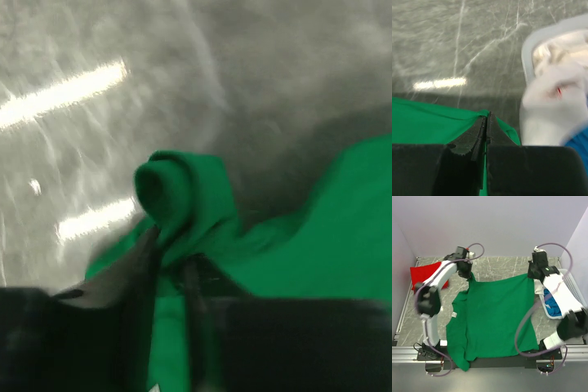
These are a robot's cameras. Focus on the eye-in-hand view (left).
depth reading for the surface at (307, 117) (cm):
24
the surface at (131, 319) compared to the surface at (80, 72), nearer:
surface at (131, 319)
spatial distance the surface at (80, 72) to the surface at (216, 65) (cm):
9
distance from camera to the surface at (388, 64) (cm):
23
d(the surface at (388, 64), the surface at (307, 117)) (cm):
7
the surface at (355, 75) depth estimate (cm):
23
